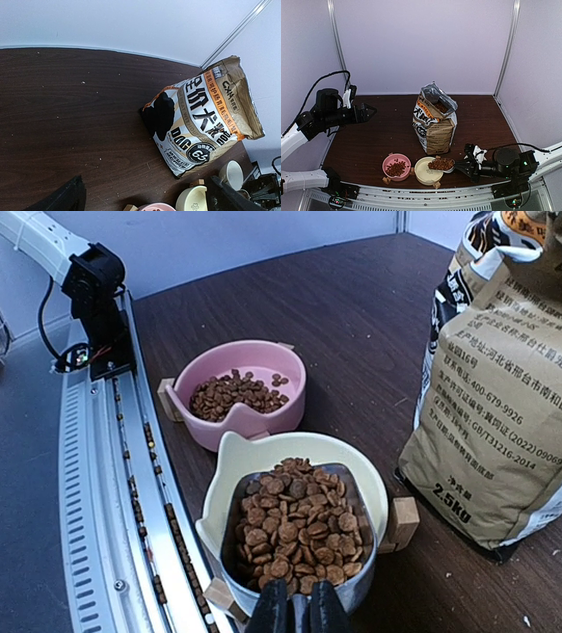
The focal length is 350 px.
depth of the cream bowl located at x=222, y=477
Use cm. 25.4 cm.
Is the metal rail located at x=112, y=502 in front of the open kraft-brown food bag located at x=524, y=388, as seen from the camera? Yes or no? No.
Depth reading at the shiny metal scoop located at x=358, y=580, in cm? 10.2 cm.
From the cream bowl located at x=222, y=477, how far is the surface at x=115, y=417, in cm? 20.9 cm.
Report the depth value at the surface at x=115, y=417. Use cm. 38.9 cm.
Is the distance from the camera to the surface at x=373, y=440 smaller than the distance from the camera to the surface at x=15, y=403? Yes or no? Yes.
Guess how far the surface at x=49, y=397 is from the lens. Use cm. 43.1 cm.
